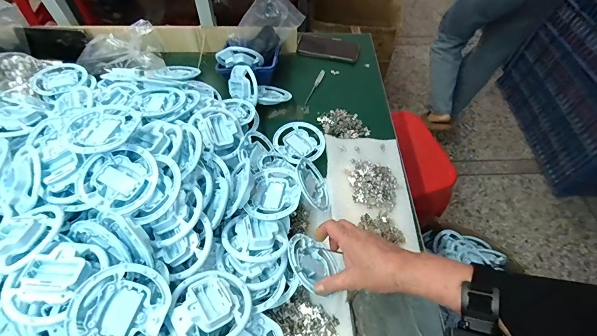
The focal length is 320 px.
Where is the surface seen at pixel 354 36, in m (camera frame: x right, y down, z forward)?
(0.162, -0.382, 0.935)

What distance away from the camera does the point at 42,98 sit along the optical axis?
0.695 m

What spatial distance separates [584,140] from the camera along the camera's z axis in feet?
4.695

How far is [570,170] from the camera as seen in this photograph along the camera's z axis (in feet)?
5.041

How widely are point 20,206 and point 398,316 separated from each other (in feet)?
1.933

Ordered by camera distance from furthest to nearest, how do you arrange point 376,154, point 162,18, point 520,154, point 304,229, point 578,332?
point 162,18
point 520,154
point 376,154
point 304,229
point 578,332

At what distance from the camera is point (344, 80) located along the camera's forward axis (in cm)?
85.2

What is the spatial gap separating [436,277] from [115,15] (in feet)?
7.357

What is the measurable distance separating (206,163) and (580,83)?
1.655m

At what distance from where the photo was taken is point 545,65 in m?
1.643

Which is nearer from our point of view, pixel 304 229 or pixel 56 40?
pixel 304 229

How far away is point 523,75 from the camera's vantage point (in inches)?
70.91

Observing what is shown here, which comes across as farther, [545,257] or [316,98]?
[545,257]

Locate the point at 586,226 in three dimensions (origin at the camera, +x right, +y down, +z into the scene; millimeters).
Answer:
(1383, 282, 1543)

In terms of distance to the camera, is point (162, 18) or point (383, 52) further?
point (162, 18)

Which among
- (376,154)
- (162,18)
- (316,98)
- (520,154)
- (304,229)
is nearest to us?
(304,229)

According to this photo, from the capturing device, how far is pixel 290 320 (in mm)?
482

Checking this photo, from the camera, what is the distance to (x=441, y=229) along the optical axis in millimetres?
998

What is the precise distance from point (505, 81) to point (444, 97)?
2.083 ft

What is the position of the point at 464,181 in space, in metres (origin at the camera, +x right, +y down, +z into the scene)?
(0.867, 0.070, 1.678)

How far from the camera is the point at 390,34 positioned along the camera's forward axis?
145.8cm

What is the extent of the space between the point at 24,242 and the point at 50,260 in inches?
1.99

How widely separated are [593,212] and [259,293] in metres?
1.854
